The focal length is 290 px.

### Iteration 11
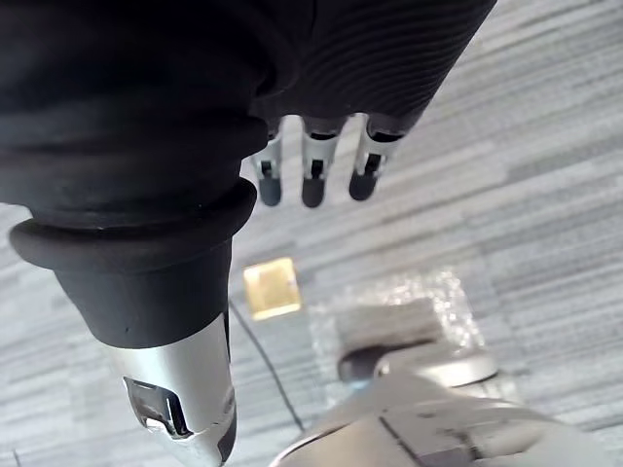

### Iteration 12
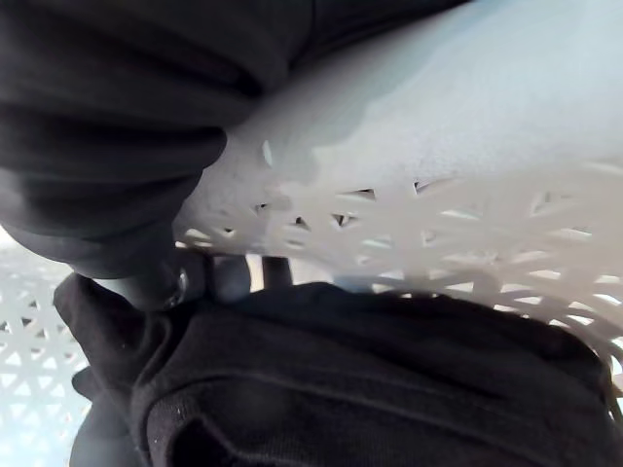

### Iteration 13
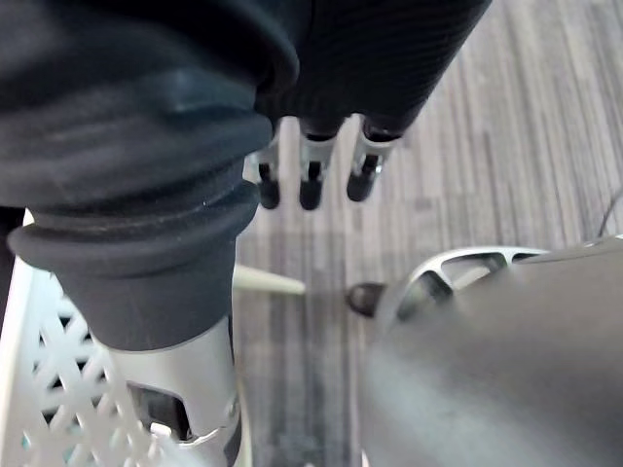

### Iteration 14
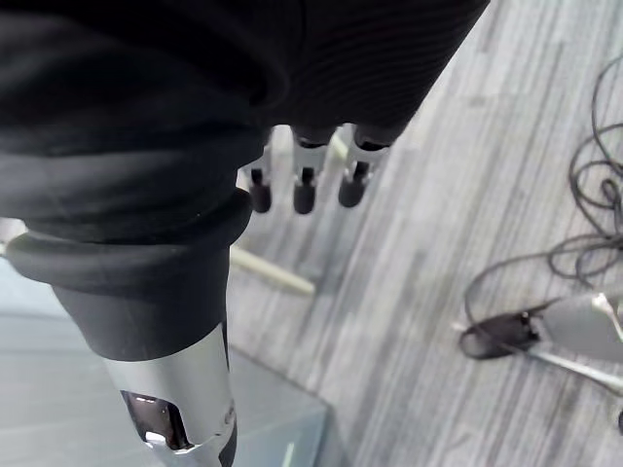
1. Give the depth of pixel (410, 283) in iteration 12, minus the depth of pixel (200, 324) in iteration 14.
1.5 inches
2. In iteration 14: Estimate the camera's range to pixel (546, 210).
around 23.4 inches
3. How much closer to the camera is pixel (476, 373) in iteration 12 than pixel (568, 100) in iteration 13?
21.4 inches
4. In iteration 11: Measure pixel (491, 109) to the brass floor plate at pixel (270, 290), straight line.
around 24.1 inches
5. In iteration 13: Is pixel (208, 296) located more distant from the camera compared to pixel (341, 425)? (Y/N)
N
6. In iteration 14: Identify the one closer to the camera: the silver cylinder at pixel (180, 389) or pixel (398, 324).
the silver cylinder at pixel (180, 389)
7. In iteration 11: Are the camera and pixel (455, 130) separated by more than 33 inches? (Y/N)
N
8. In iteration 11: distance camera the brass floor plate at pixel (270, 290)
around 26.1 inches
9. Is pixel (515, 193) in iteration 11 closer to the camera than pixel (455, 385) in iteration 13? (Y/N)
N
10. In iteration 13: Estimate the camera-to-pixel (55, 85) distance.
around 1.6 inches
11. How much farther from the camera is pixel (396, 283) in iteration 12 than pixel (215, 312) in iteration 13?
1.4 inches
